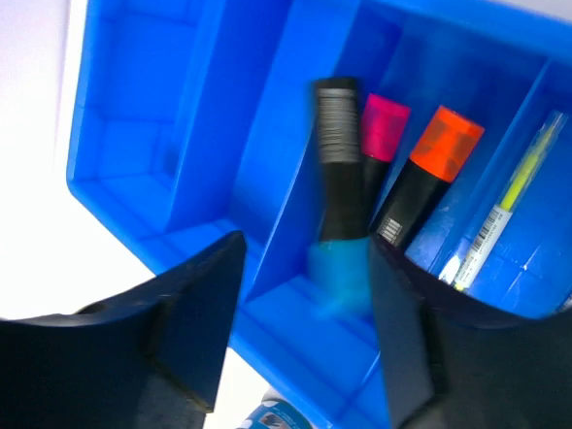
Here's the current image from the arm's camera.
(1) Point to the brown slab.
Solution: can't see any brown slab
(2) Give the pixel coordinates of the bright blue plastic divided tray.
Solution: (x=126, y=157)
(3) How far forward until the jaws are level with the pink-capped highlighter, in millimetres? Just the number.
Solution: 79
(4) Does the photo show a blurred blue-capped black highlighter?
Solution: yes
